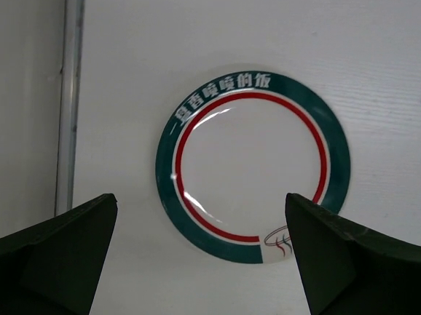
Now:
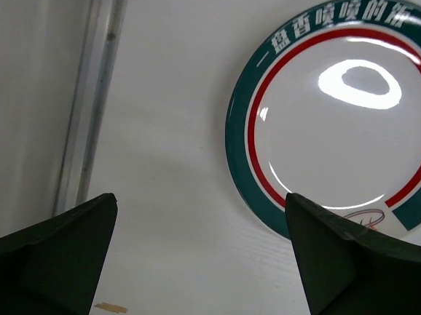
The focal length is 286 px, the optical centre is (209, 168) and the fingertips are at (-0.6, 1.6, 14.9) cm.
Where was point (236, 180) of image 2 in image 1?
[172, 219]
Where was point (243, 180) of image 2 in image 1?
[179, 217]
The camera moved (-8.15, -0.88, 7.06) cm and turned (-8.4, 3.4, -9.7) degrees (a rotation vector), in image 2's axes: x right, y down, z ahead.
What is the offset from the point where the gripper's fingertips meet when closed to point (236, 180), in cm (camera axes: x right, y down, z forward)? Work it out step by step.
Match in image 1: (172, 219)
Lens distortion: small
Without the rotation = (172, 219) rotated by (8.4, -3.4, 9.7) degrees = (151, 169)
Shift in x = 151 − 236 = -85 px
Pixels from centre = 151 − 209 = -58 px
Depth = (focal length × move right − pixels from centre × move ahead) / shift = (286 × (-8.15) − (-58) × 7.06) / (-85) = (-2330.9 − (-409.48)) / (-85) = -1921.42 / (-85) = 22.6 cm
Right of the camera = (x − centre x) × depth / focal length = (236 − 209) × 22.6 / 286 = 2.1 cm
Down from the camera = (y − centre y) × depth / focal length = (180 − 168) × 22.6 / 286 = 0.9 cm
From the fingertips = (right, down, depth) − fingertips = (2.1, 0.9, 22.6) − (-0.6, 1.6, 14.9) = (2.7, -0.7, 7.7) cm
Would the fingertips close on that exact spot? no
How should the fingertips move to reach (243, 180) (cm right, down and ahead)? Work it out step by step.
Match in image 1: (179, 217)
Lens distortion: small
Without the rotation = (179, 217) rotated by (8.4, -3.4, 9.7) degrees = (158, 168)
Shift in x = 158 − 243 = -85 px
Pixels from centre = 158 − 209 = -51 px
Depth = (focal length × move right − pixels from centre × move ahead) / shift = (286 × (-8.15) − (-51) × 7.06) / (-85) = (-2330.9 − (-360.06)) / (-85) = -1970.84 / (-85) = 23.2 cm
Right of the camera = (x − centre x) × depth / focal length = (243 − 209) × 23.2 / 286 = 2.8 cm
Down from the camera = (y − centre y) × depth / focal length = (180 − 168) × 23.2 / 286 = 1.0 cm
From the fingertips = (right, down, depth) − fingertips = (2.8, 1.0, 23.2) − (-0.6, 1.6, 14.9) = (3.4, -0.6, 8.3) cm
Would the fingertips close on that exact spot? no
